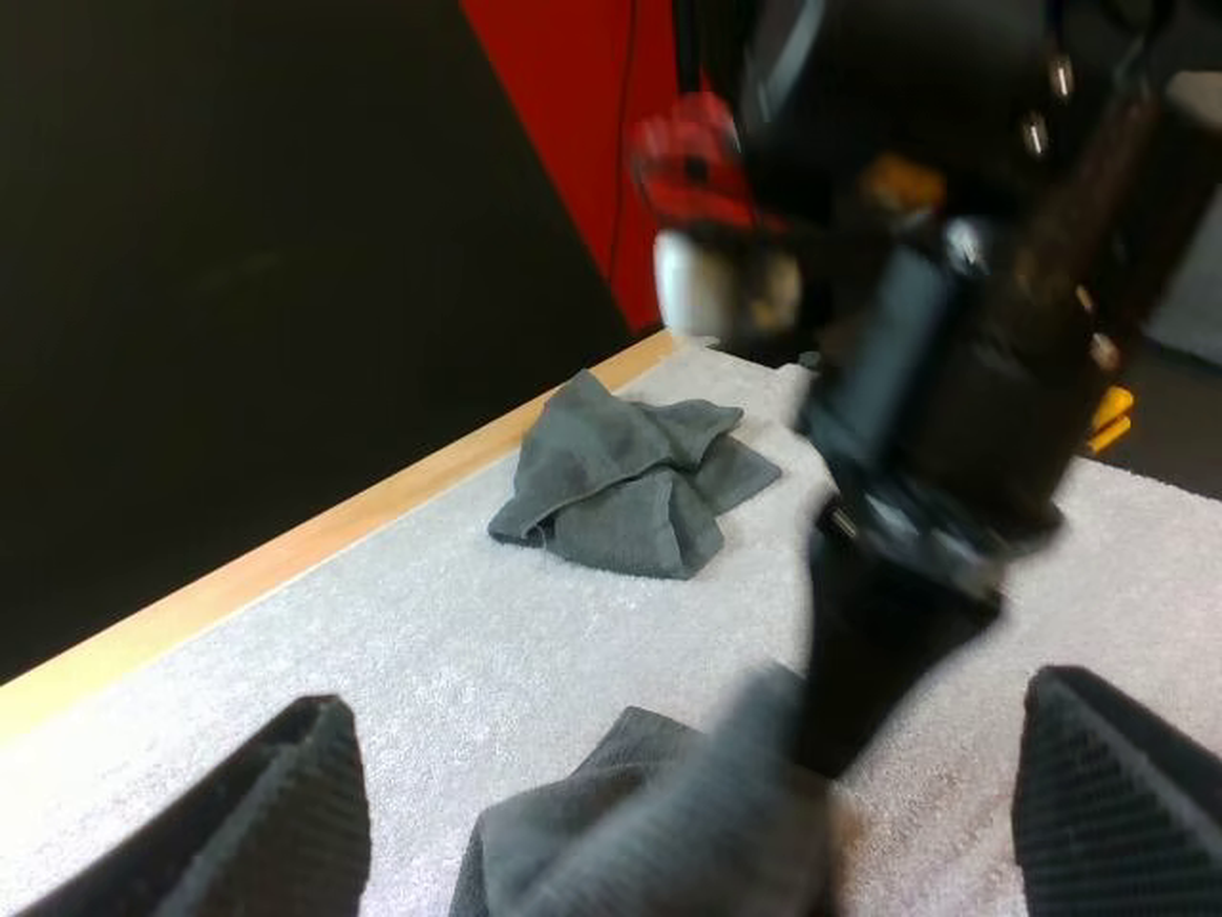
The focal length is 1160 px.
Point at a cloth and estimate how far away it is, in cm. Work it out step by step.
Location: (625, 486)
Edge pixels: (522, 453), (736, 504)
Apparent span = √((736 − 522)² + (504 − 453)²) = 220 px
True span ≈ 15.0 cm
Distance = focal length × true span / apparent span = 1160 × 15.0 / 220 = 79.1 cm
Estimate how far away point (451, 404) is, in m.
1.49
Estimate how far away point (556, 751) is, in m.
0.58
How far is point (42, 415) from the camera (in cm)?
111.3
